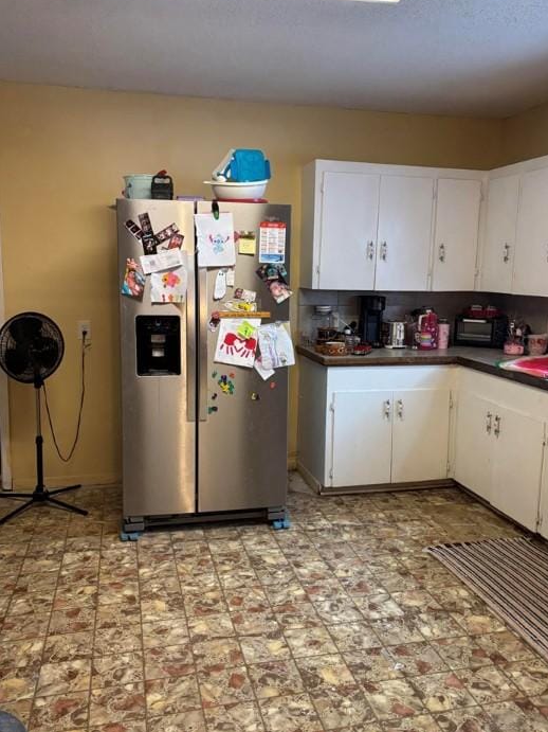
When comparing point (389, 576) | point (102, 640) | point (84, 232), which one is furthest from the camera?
point (84, 232)

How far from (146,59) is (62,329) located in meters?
1.66

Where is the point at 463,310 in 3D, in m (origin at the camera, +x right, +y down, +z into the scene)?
(1.38, -0.40, 4.34)

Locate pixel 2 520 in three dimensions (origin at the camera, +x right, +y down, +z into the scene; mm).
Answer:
(-1515, 862, 3333)

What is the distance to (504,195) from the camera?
3828 mm

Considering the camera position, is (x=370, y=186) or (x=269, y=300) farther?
(x=370, y=186)

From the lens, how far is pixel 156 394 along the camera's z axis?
10.2ft

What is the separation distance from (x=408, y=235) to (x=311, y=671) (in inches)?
108

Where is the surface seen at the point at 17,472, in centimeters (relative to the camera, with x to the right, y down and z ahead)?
(-164, 68, 382)

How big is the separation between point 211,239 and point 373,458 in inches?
68.3

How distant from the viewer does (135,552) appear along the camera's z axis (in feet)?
10.0

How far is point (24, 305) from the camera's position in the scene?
145 inches

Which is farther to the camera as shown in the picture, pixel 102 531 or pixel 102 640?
pixel 102 531

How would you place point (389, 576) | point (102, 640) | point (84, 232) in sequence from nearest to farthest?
point (102, 640) → point (389, 576) → point (84, 232)

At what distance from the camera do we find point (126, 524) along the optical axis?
320 centimetres

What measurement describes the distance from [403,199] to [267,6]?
1754 mm

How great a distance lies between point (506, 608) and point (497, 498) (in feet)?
3.22

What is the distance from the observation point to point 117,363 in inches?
153

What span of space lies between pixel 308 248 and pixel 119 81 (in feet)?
4.95

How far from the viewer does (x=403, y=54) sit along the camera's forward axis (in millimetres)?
2968

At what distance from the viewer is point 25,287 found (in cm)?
368

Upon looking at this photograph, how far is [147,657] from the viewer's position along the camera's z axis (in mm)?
2232
